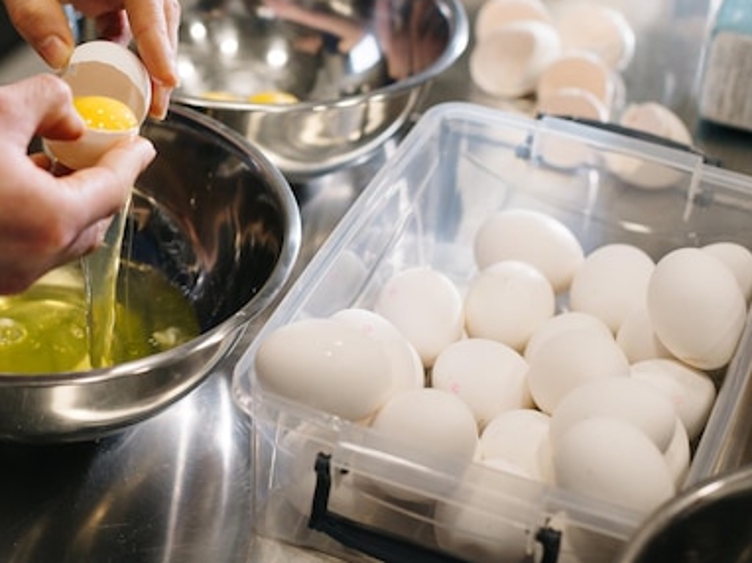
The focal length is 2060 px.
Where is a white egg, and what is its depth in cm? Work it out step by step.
Pixel: (619, 406)
Edges: (560, 404), (676, 412)
Size in the image = √((676 - 560)² + (412 - 404)²) = 116 px
Physical size ≈ 4.7 cm
Depth = focal length · physical size / size in the image = 2060 · 4.7 / 116 = 83.5 cm
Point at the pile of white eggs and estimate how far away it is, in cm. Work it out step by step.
Pixel: (534, 359)
Edges: (254, 367), (735, 347)
Size in the image = √((735 - 254)² + (367 - 347)²) = 481 px
Physical size ≈ 20.6 cm
Depth = focal length · physical size / size in the image = 2060 · 20.6 / 481 = 88.2 cm
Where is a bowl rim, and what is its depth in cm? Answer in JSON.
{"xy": [91, 373], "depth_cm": 81.7}
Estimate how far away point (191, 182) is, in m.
1.012
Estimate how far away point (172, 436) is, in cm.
90.1
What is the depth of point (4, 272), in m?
0.777
